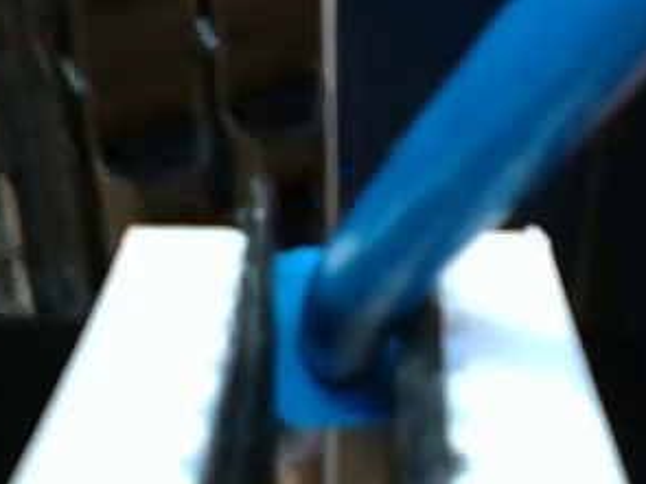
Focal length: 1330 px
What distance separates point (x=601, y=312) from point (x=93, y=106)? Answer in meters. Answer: About 0.206 m, straight-line.
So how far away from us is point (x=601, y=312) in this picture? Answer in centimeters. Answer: Estimated at 40.5 cm.
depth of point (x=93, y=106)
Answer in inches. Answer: Its depth is about 9.8 in.
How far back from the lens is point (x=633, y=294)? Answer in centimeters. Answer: I'd say 41.0 cm.
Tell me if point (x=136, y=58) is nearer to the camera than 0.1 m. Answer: no
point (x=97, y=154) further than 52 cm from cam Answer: no
